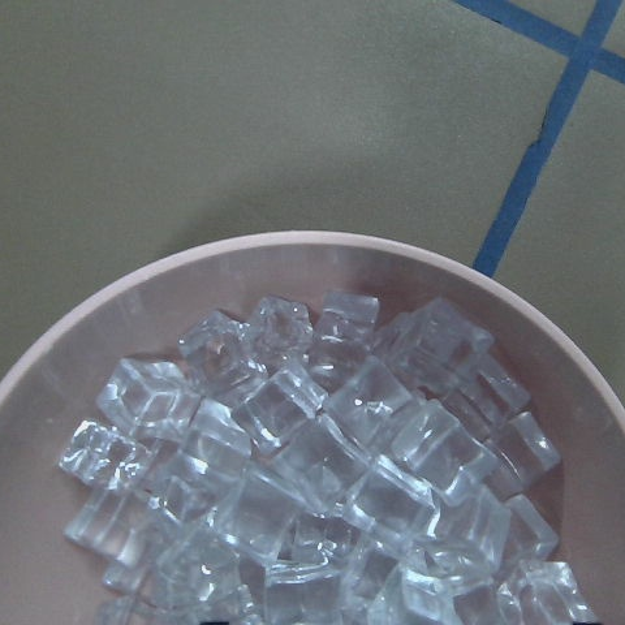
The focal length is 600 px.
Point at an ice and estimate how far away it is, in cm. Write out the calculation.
Position in the image: (149, 400)
Endpoints: (111, 375), (188, 423)
Size in the image = sqrt((188 - 111)^2 + (423 - 375)^2) = 91 px
Real size ≈ 3.1 cm
Depth = focal length * real size / size in the image = 600 * 3.1 / 91 = 20.4 cm
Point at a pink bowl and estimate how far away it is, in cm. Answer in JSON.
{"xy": [3, 563], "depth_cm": 18.2}
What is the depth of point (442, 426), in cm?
19.9
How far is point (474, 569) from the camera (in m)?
0.199
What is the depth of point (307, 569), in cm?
19.8
